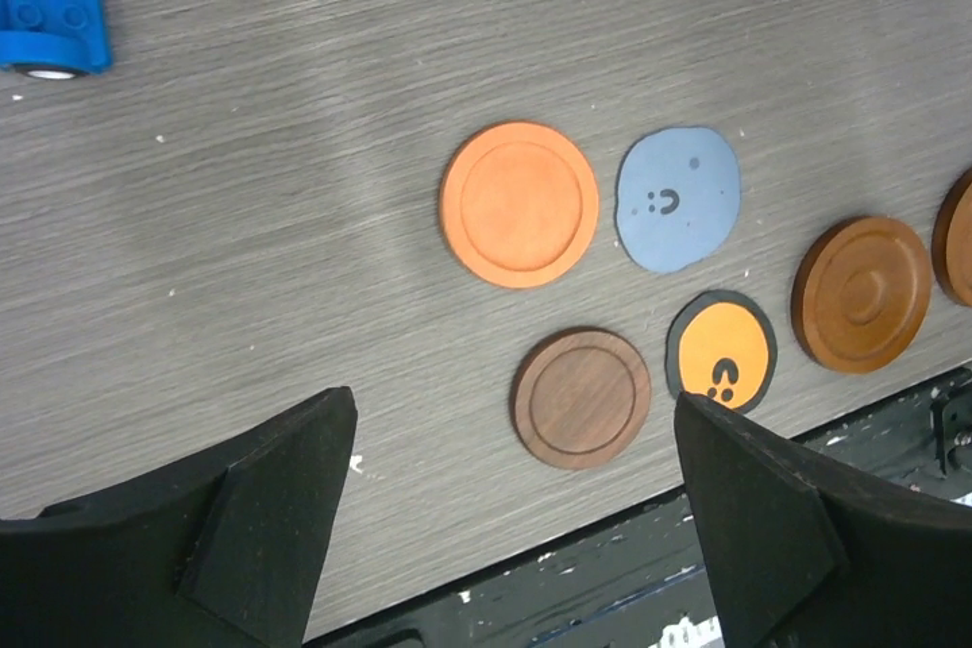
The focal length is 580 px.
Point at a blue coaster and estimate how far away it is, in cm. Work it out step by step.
Position in the image: (681, 188)
Edge pixels: (679, 127), (679, 269)
Apparent size = 269 - 127 = 142 px
Real size: about 8.4 cm
Distance = focal length * real size / apparent size = 580 * 8.4 / 142 = 34.3 cm
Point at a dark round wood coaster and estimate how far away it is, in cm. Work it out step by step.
Position in the image: (581, 392)
Edge pixels: (580, 330), (580, 467)
Apparent size = 467 - 330 = 137 px
Real size: about 8.7 cm
Distance = focal length * real size / apparent size = 580 * 8.7 / 137 = 36.8 cm
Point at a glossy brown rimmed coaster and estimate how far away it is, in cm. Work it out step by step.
Position in the image: (863, 282)
Edge pixels: (851, 371), (872, 216)
Apparent size = sqrt((872 - 851)^2 + (371 - 216)^2) = 156 px
Real size: about 10.6 cm
Distance = focal length * real size / apparent size = 580 * 10.6 / 156 = 39.4 cm
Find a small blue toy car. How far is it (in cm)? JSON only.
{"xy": [37, 37], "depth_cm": 22.7}
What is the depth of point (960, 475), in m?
0.462
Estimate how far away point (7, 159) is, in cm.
25.6
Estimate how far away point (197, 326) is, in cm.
29.2
